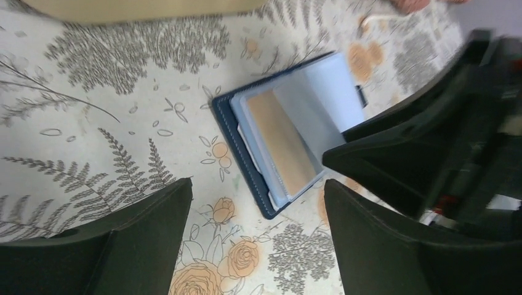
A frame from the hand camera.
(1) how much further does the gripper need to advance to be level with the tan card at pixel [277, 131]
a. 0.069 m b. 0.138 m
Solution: a
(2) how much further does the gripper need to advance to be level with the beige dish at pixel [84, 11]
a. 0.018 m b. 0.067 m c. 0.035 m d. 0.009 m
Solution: b
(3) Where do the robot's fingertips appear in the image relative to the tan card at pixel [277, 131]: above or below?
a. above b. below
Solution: b
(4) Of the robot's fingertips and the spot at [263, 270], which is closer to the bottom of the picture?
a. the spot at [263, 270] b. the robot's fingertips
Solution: a
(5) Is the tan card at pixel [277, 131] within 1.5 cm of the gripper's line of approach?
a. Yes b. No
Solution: b
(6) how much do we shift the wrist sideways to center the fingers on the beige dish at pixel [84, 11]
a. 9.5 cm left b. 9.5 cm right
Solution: a
